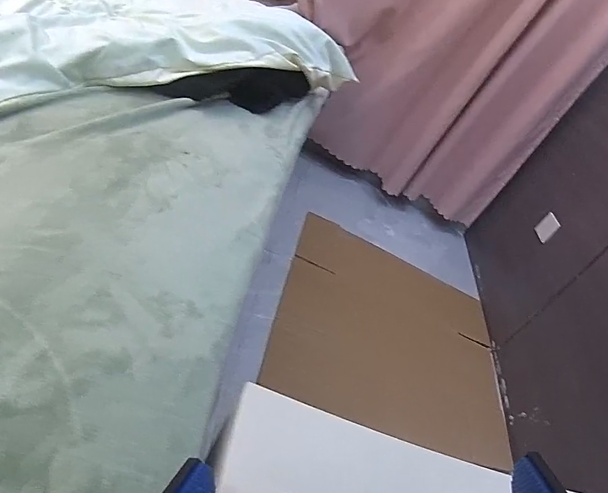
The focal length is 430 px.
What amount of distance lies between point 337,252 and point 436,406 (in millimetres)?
536

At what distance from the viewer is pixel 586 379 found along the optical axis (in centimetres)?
83.9

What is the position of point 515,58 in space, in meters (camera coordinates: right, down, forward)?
(0.692, -0.702, 1.271)

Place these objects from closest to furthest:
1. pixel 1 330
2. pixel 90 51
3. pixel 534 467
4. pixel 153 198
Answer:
pixel 534 467
pixel 1 330
pixel 153 198
pixel 90 51

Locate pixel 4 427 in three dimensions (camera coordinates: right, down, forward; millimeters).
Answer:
(-169, 84, 177)

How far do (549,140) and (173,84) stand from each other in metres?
1.491

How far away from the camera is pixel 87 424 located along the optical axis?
0.204 meters

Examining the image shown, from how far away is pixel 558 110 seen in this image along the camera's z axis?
4.507ft

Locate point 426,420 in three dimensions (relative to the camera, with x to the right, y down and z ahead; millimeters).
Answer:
(285, 406, 916)

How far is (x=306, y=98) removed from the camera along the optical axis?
761 mm

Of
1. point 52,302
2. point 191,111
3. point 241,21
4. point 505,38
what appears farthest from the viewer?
point 505,38

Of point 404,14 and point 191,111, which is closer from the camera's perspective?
point 191,111

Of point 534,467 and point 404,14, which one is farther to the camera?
point 404,14

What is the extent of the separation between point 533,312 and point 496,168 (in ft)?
2.072

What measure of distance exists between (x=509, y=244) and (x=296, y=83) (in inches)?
43.33

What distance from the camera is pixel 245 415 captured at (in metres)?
0.252

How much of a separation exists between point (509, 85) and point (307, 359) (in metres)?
1.178

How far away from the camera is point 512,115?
1.410m

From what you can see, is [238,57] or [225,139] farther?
[238,57]

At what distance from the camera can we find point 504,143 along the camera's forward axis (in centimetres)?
146.0

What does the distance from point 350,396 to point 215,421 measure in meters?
0.668

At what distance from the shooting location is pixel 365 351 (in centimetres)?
101.3

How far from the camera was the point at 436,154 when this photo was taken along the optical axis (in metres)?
1.544
